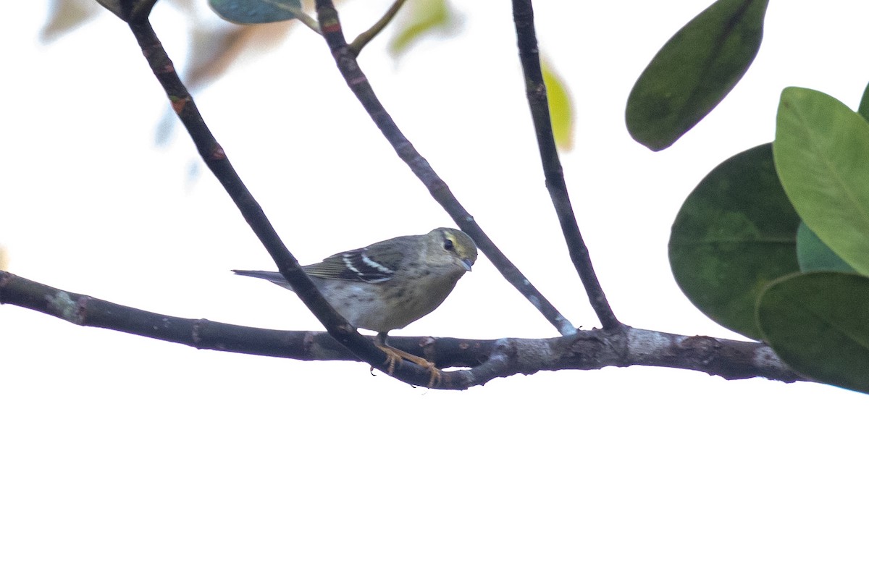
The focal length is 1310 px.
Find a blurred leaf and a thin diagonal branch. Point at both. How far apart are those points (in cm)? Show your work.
Blurred leaf: at (733, 239), depth ≈ 62.9 cm
Thin diagonal branch: at (256, 212), depth ≈ 68.2 cm
Gap across the image ≈ 23.7 cm
Depth gap = 68.2 - 62.9 = 5.3 cm
Straight-line distance = sqrt(gap across the image^2 + depth gap^2) = sqrt(23.7^2 + 5.3^2) = 24.3 cm
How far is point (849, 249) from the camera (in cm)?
53.7
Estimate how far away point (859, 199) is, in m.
0.540
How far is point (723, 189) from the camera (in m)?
0.628
